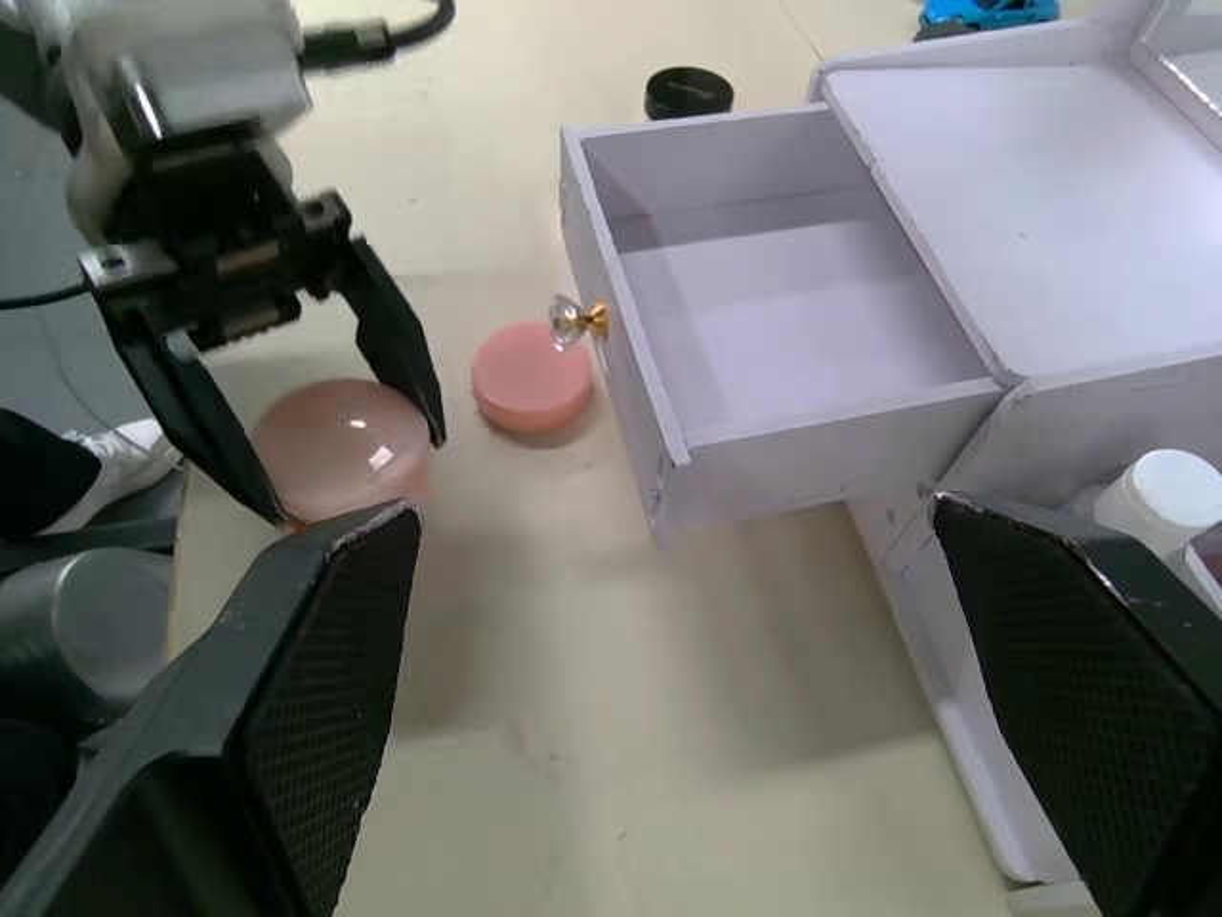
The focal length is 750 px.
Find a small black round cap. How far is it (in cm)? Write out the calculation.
Pixel: (680, 90)
Edges: (646, 95), (730, 87)
Apparent size = √((730 - 646)² + (95 - 87)²) = 84 px
True size ≈ 5.1 cm
Depth = focal length · true size / apparent size = 750 · 5.1 / 84 = 45.5 cm
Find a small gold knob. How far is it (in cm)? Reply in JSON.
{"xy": [569, 319], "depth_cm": 23.7}
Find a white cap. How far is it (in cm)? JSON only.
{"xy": [1165, 501], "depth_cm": 18.6}
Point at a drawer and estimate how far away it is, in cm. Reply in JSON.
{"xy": [791, 363], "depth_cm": 25.4}
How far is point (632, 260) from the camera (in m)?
0.280
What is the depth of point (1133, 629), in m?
0.065
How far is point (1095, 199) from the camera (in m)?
0.246
